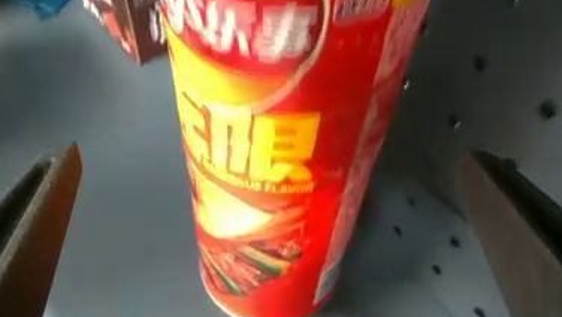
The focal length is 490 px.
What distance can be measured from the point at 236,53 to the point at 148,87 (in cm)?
23.2

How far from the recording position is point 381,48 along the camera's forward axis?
0.355 ft

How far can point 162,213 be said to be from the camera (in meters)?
0.271

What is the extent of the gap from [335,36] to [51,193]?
0.067 m

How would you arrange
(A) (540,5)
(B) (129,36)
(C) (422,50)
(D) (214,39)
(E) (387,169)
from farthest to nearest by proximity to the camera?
(B) (129,36) > (E) (387,169) > (C) (422,50) > (A) (540,5) > (D) (214,39)

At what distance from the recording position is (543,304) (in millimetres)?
92

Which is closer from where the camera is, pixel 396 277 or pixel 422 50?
pixel 422 50

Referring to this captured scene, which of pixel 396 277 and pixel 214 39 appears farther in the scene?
pixel 396 277

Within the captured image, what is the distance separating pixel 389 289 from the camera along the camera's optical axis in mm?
244

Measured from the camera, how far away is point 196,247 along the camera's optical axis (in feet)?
0.858

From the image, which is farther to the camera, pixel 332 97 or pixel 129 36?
pixel 129 36

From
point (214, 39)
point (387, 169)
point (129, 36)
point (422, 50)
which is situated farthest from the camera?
point (129, 36)

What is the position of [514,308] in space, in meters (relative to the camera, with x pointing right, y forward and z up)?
(0.046, 0.101, -0.030)

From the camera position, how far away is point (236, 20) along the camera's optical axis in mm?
98

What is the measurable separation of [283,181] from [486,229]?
0.170ft

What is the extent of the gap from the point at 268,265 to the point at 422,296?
9.8 cm

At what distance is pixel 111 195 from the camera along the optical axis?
273 mm

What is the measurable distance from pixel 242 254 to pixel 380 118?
0.073 metres

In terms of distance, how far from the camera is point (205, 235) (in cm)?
18.1

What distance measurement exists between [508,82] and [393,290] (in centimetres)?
12.8

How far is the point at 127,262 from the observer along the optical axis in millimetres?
252

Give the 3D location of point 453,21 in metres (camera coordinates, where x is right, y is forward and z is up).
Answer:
(0.053, 0.157, 0.042)

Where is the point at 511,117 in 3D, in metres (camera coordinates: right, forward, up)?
(0.070, 0.156, 0.012)
